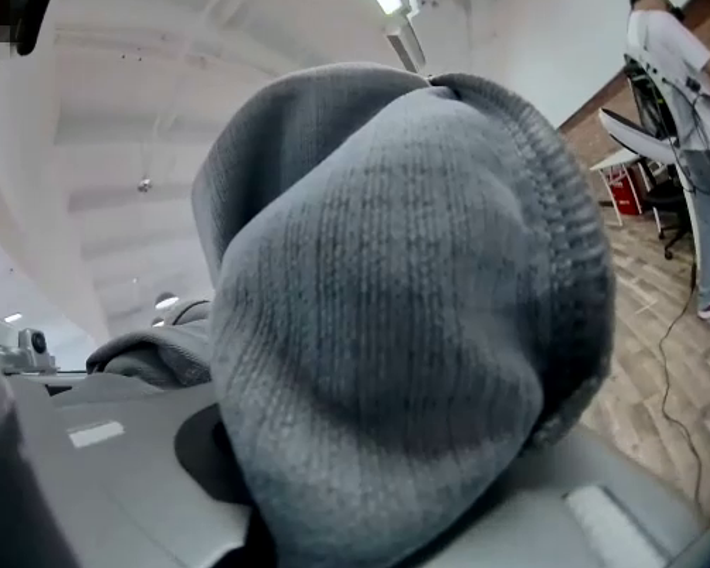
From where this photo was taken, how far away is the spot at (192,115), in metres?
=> 1.60 m
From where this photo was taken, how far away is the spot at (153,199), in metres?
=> 2.33 m
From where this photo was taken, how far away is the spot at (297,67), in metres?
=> 1.67 m
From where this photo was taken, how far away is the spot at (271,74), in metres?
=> 1.60 m
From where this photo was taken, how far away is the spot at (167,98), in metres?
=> 1.20 m
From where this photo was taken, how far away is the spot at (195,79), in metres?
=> 1.21 m
